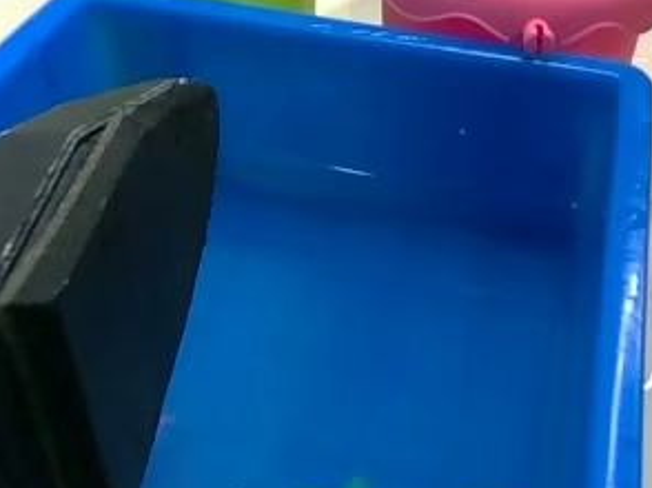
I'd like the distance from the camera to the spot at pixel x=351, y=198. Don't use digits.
thirty centimetres
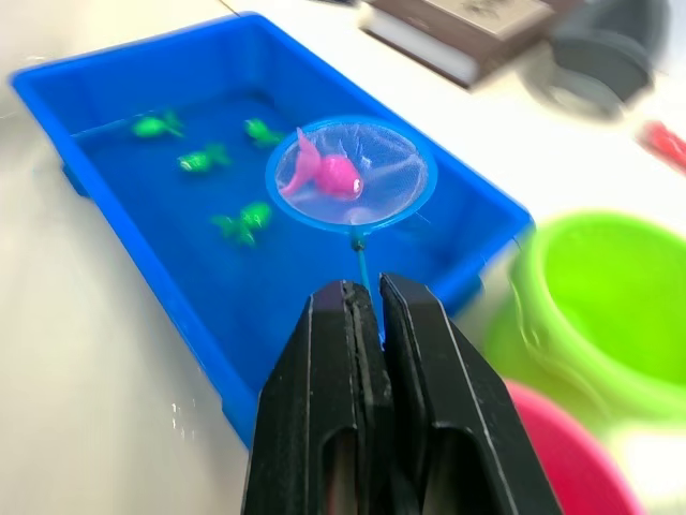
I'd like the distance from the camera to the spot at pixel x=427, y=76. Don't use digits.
forty-six centimetres
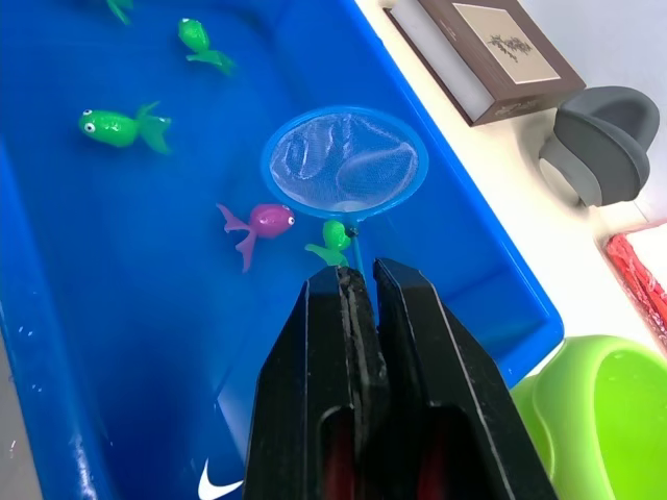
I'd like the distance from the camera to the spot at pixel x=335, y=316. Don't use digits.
seven centimetres
